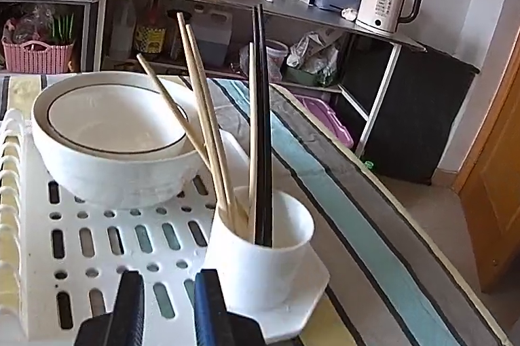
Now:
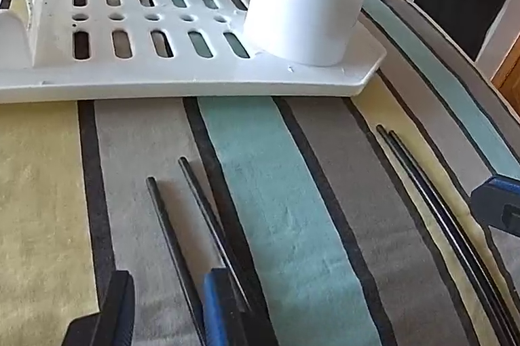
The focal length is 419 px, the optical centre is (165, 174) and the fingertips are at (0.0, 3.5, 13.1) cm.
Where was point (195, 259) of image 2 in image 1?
out of view
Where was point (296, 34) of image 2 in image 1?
[248, 287]
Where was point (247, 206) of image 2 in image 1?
out of view
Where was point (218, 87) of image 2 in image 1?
out of view
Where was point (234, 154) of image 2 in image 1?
out of view
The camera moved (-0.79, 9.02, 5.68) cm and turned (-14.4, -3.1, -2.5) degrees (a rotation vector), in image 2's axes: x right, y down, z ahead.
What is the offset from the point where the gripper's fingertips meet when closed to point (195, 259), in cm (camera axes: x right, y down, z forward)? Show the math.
Match in image 1: out of view, so can't triangulate
Depth ~ 15.1 cm
Right of the camera = (x - centre x) * depth / focal length = (195 - 165) * 15.1 / 419 = 1.1 cm
Down from the camera = (y - centre y) * depth / focal length = (259 - 174) * 15.1 / 419 = 3.1 cm
Offset = (right, down, depth) - fingertips = (1.1, 3.1, 15.1) - (0.0, 3.5, 13.1) = (1.1, -0.4, 2.0) cm
Would the fingertips close on that exact spot? no
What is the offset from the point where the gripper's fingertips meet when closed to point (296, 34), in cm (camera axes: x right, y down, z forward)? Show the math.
Match in image 1: (248, 287)
Lens distortion: too large to triangulate
Depth ~ 21.6 cm
Right of the camera ~ 7.3 cm
Down from the camera ~ -7.8 cm
Offset = (right, down, depth) - fingertips = (7.3, -7.8, 21.6) - (0.0, 3.5, 13.1) = (7.3, -11.3, 8.5) cm
Would the fingertips close on that exact spot? no
